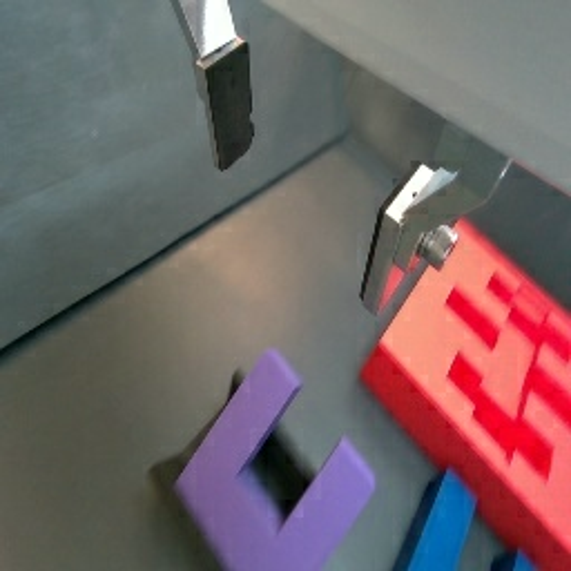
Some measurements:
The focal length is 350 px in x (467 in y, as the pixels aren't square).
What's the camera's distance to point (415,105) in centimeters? 53.1
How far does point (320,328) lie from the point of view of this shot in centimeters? 39.0
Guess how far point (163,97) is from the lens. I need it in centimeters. 38.0
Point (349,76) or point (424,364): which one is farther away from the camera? point (349,76)
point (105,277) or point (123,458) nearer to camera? point (123,458)
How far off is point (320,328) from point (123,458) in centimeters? 21.5
